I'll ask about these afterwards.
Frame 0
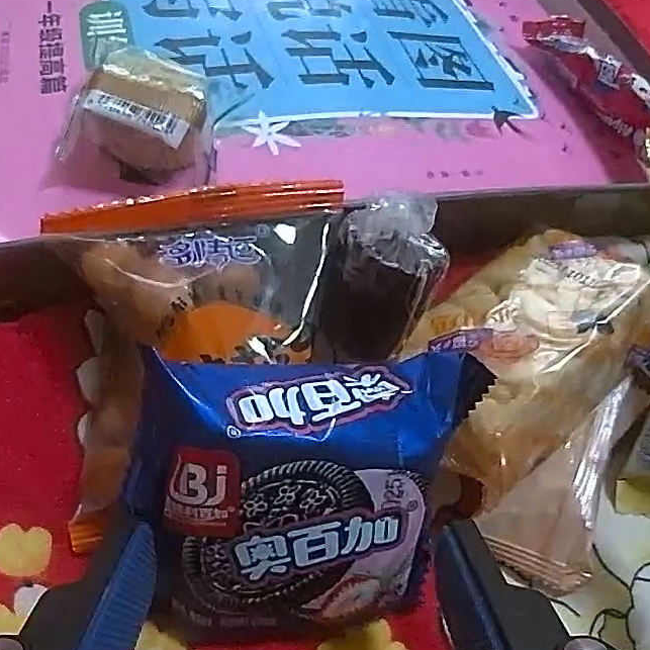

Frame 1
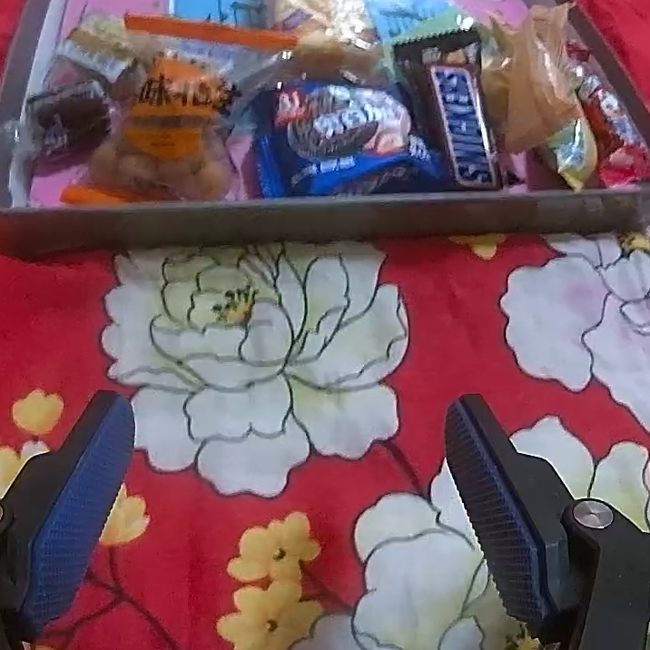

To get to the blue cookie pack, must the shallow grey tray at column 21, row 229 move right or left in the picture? right
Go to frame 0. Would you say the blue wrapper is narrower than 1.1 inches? No.
